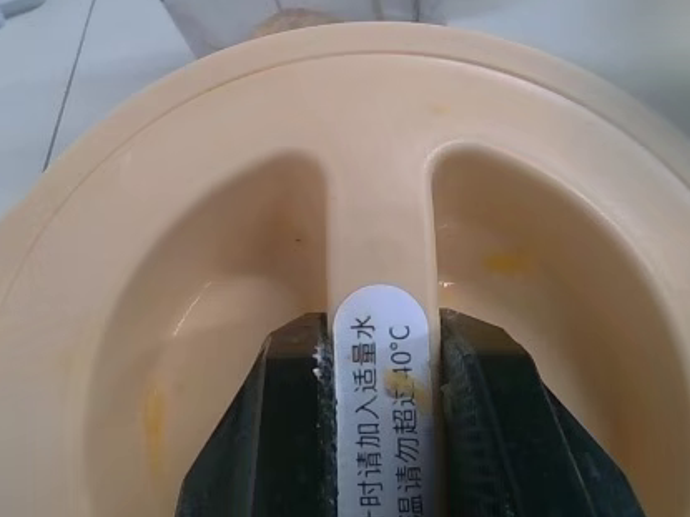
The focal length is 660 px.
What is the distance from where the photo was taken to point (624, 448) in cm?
10.2

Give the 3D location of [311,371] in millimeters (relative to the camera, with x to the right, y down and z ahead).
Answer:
(-4, 13, 76)

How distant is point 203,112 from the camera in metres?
0.115

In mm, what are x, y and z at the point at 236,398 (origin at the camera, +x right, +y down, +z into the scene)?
(-13, 16, 76)

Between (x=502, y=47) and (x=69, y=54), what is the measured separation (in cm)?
35.1

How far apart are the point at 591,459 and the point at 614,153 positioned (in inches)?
2.52

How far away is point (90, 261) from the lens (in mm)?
103

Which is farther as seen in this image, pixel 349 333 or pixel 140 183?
pixel 140 183

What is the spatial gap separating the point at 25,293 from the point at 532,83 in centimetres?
9.3

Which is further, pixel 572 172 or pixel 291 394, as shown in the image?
pixel 572 172

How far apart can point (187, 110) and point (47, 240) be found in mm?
33

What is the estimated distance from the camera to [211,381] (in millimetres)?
114

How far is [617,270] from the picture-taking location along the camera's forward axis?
10.6 cm

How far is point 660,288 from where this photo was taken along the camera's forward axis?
102 millimetres

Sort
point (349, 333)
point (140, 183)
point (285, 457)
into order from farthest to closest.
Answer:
point (140, 183) → point (349, 333) → point (285, 457)

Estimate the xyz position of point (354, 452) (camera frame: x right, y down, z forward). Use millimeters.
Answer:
(1, 24, 79)

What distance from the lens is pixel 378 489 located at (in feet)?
0.253

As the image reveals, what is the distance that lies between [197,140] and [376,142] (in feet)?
0.100

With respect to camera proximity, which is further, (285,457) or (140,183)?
(140,183)

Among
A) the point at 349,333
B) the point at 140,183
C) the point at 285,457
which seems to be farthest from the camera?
the point at 140,183

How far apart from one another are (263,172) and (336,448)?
51mm

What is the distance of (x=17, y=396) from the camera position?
3.69 inches

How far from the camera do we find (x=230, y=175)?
0.109 metres
